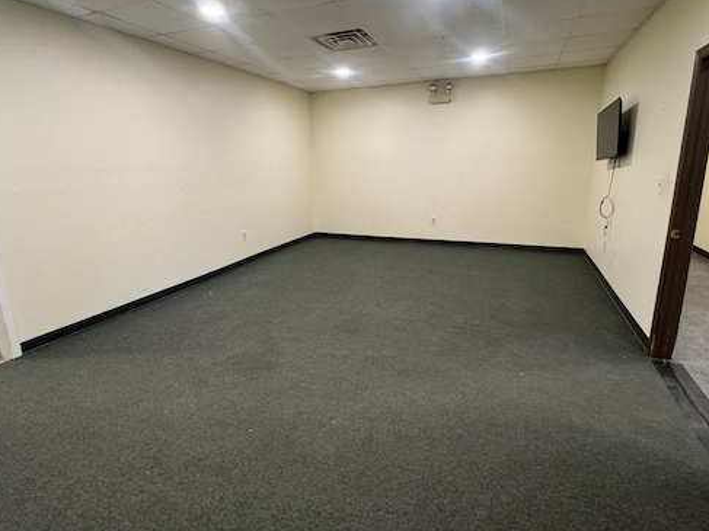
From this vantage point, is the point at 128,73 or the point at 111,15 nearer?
the point at 111,15

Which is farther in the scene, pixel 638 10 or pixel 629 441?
pixel 638 10

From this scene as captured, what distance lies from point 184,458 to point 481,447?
1497mm

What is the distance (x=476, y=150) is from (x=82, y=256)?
5164 millimetres

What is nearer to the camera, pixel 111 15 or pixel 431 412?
pixel 431 412

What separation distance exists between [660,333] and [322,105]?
223 inches

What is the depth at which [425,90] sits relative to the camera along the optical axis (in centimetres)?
562

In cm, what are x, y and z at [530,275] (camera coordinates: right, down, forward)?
(220, 11, 454)

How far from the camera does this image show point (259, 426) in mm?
2124

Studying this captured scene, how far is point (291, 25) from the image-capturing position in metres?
3.16

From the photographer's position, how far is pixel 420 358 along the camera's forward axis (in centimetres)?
277

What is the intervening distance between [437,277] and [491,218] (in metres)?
1.90

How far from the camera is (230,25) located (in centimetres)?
313

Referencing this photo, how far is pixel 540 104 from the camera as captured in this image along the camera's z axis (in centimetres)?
510

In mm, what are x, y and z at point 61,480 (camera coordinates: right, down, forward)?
(-1361, 996, 1827)

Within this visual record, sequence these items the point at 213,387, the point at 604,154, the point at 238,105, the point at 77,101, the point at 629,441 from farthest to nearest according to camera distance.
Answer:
the point at 238,105, the point at 604,154, the point at 77,101, the point at 213,387, the point at 629,441

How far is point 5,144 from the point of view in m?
2.69

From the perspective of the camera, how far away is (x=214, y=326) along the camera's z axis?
11.0 feet

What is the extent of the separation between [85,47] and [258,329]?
283 cm

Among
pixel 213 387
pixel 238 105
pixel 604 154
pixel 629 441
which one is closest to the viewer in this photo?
pixel 629 441

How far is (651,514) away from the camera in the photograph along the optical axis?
1551mm

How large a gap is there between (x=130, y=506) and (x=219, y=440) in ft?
1.47

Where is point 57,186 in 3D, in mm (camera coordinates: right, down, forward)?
(-2409, -652, 3019)
